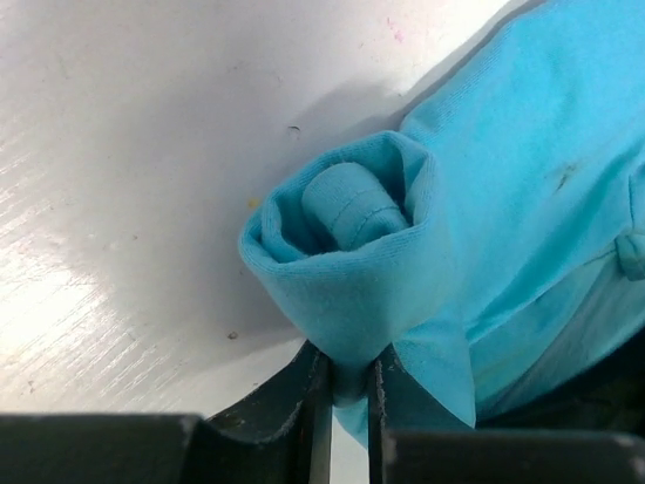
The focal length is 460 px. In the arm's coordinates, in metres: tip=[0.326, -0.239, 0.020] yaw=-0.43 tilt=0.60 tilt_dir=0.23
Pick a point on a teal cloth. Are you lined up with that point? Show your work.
Teal cloth: at (564, 190)
Spot straight below the gripper: (348, 329)
Error right in the image ≈ 0.084 m
Error up in the image ≈ 0.037 m
Image right, in the arm's axes = (cos(yaw), sin(yaw)) = (cos(-0.43), sin(-0.43)) = (0.909, -0.417)
Image up, in the arm's axes = (-sin(yaw), cos(yaw)) = (0.417, 0.909)
Move = error right · image right + error up · image up = 0.084 · (0.909, -0.417) + 0.037 · (0.417, 0.909) = (0.092, -0.001) m
Target = tip + move = (0.326, -0.239) + (0.092, -0.001) = (0.418, -0.240) m
Length of the move = √(0.092² + (-0.001)²) = 0.092 m
Lined up (within 0.02 m)? 0.092 ≥ 0.02, so no
